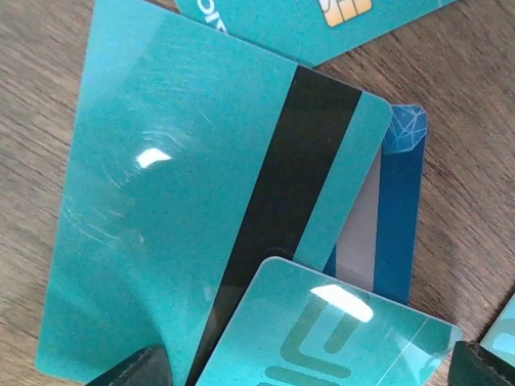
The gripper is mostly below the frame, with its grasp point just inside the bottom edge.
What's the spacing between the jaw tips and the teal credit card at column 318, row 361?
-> 0.1 inches
